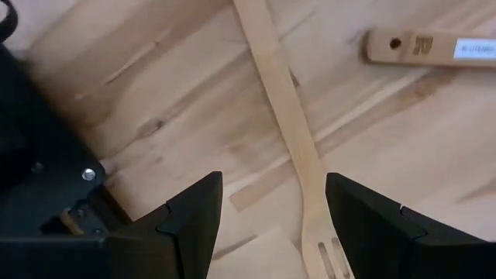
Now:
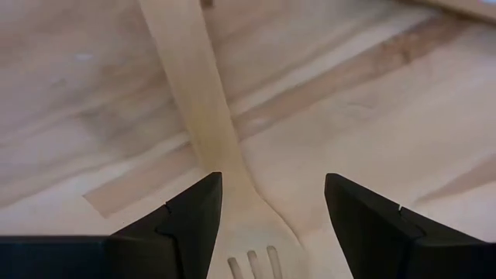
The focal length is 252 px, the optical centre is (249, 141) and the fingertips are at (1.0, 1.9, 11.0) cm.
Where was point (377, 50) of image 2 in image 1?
[399, 94]
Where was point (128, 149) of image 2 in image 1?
[254, 166]
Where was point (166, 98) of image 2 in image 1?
[276, 134]
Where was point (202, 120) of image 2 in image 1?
[297, 145]
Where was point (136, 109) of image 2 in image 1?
[260, 142]
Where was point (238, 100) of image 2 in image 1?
[317, 132]
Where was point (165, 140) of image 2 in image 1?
[275, 159]
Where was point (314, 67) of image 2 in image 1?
[361, 108]
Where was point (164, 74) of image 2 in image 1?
[276, 120]
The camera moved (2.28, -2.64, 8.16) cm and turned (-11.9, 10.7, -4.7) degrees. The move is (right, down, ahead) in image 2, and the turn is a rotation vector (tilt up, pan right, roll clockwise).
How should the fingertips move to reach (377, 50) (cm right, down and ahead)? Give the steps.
Match in image 1: (399, 94)
Lens distortion: small, but the point shifts too little to triangulate reliably
Depth ≈ 11.6 cm
Right of the camera = (x - centre x) * depth / focal length = (377 - 249) * 11.6 / 252 = 5.9 cm
Down from the camera = (y - centre y) * depth / focal length = (50 - 141) * 11.6 / 252 = -4.2 cm
Offset = (right, down, depth) - fingertips = (5.9, -4.2, 11.6) - (1.0, 1.9, 11.0) = (4.9, -6.1, 0.6) cm
If I closed now, would that point be between the fingertips? no
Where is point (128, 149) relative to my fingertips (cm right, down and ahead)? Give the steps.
Match in image 1: (254, 166)
Lens distortion: small
Without the rotation = (254, 166) rotated by (11.9, -10.7, 4.7) degrees = (206, 112)
Shift in x = 206 - 128 = 78 px
Pixels from centre = 206 - 249 = -43 px
Depth = (focal length * move right - pixels from centre * move ahead) / shift = (252 * 2.28 - (-43) * 8.16) / 78 = (574.56 - (-350.88)) / 78 = 925.44 / 78 = 11.9 cm
Right of the camera = (x - centre x) * depth / focal length = (128 - 249) * 11.9 / 252 = -5.7 cm
Down from the camera = (y - centre y) * depth / focal length = (149 - 141) * 11.9 / 252 = 0.4 cm
Offset = (right, down, depth) - fingertips = (-5.7, 0.4, 11.9) - (1.0, 1.9, 11.0) = (-6.7, -1.5, 0.9) cm
If I closed now, would that point be between the fingertips? no
